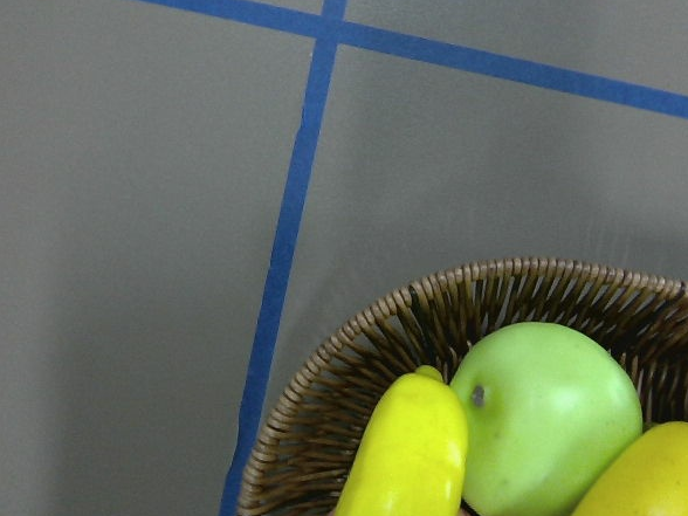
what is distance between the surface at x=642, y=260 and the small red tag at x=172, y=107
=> can't see any small red tag
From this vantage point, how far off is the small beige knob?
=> can't see any small beige knob
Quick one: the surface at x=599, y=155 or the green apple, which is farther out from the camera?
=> the surface at x=599, y=155
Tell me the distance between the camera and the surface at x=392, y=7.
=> 0.239 m
